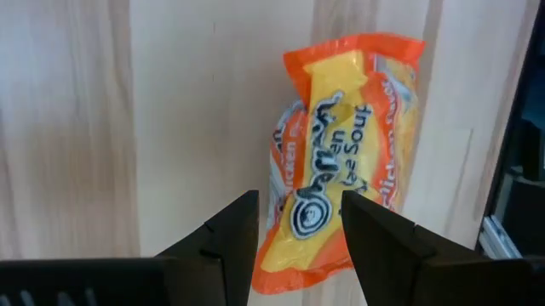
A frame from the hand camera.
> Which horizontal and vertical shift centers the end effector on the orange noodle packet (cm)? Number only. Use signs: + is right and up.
+2.3, +1.2
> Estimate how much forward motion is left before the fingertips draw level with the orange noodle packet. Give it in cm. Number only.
2.7
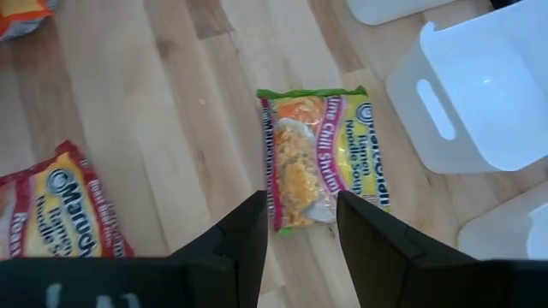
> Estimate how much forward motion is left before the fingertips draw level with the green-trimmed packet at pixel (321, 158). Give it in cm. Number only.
13.7
